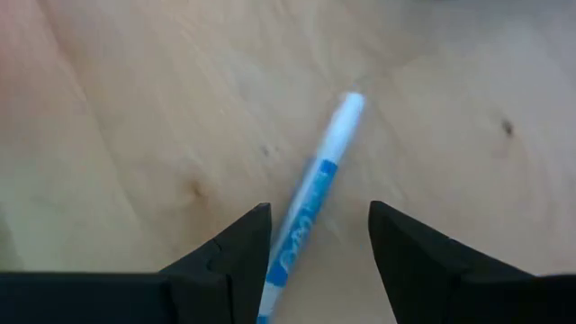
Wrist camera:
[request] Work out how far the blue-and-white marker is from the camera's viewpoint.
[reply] 11.5 cm
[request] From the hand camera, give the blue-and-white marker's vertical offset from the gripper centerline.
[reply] Up 0.4 cm
